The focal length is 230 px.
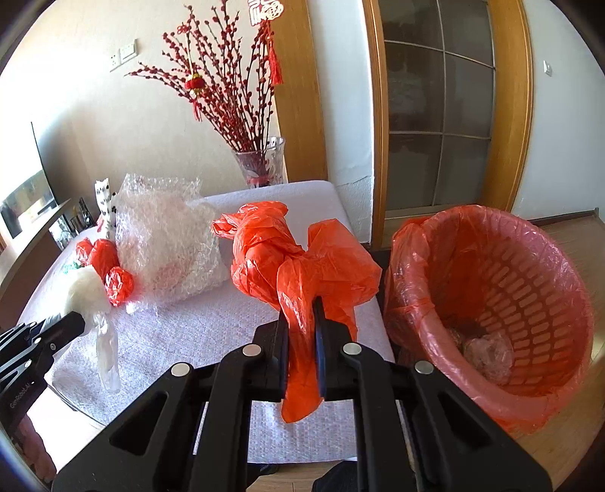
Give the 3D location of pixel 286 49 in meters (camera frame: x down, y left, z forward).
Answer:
(-0.665, 0.053, 0.584)

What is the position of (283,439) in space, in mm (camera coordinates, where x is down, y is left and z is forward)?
(129, 12, 116)

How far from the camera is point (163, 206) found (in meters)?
0.25

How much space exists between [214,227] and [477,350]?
44.1 cm

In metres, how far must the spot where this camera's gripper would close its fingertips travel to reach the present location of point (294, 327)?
0.03

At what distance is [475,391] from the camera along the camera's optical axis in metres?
0.11

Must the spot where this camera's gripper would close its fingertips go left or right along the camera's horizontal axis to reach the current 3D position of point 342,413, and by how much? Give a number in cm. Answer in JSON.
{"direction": "right", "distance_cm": 2.6}

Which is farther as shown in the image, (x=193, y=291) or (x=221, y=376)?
(x=193, y=291)

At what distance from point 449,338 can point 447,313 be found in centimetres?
26.8

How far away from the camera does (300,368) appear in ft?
0.31

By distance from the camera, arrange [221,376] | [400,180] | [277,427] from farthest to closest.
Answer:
[400,180]
[277,427]
[221,376]

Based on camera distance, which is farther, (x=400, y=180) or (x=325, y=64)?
(x=400, y=180)

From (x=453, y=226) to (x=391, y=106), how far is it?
1033mm

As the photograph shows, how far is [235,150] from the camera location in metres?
0.52

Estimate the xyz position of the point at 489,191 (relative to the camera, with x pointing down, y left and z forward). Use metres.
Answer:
(-0.372, -1.285, 1.191)

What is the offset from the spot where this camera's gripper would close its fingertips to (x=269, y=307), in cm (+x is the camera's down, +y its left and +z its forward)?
(2.0, 3.1, 7.9)

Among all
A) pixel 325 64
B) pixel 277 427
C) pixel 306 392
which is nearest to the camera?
pixel 306 392

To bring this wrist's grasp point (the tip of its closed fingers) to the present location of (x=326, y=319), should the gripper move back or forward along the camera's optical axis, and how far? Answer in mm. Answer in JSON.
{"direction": "back", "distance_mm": 33}

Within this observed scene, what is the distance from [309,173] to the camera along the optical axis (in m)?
0.90

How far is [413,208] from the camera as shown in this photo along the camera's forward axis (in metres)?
1.40

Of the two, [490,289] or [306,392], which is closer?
[306,392]

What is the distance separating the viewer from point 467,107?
937 mm

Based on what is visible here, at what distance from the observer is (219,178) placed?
91.2cm

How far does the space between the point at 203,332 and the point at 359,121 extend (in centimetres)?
86.9

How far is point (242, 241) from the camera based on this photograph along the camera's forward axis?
121 mm

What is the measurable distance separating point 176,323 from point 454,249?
35.8 cm

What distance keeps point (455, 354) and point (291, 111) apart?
2.746 ft
